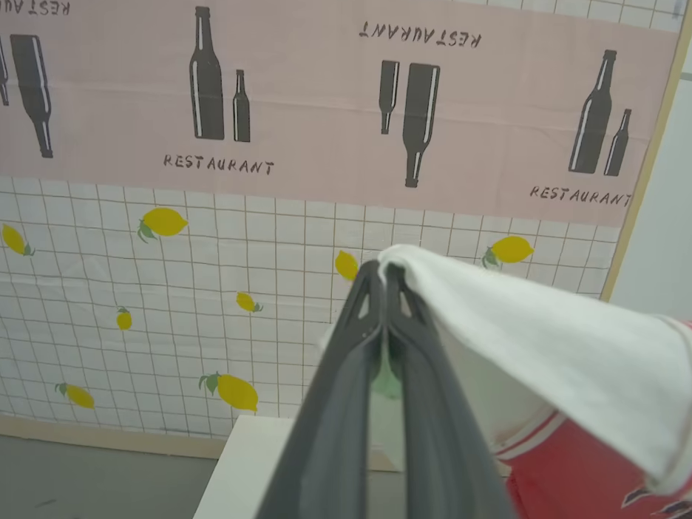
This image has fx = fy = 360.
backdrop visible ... Yes
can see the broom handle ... No
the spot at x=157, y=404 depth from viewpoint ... 791 mm
